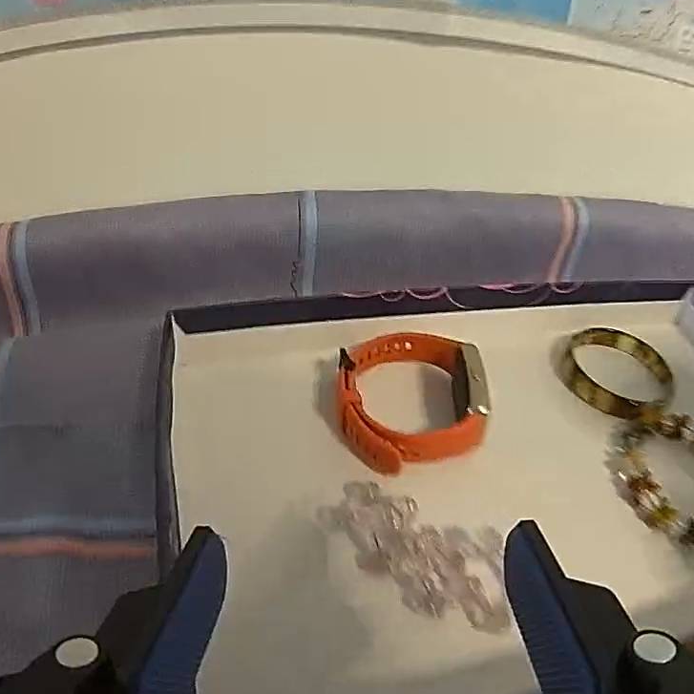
The orange watch located at x=382, y=449 has a width of 6 cm.
Relative to the camera, the white tray located at x=318, y=656 sits at a depth of 17 cm.
Looking through the camera, the orange watch located at x=382, y=449 is about 22 cm away.
